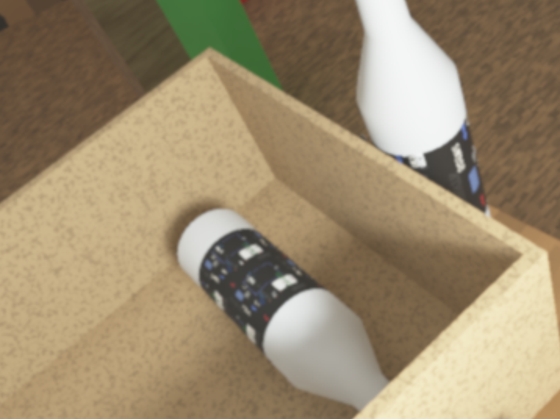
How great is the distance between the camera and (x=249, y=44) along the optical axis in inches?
79.43

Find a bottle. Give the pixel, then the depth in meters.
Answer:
[282, 308], 0.561 meters

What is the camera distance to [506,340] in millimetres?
416

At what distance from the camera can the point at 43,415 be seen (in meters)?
0.686

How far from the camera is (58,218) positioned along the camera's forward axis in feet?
2.169

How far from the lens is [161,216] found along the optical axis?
2.371 ft

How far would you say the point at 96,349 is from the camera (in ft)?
2.349

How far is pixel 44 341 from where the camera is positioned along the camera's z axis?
712 mm

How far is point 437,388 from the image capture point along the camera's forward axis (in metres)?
0.393
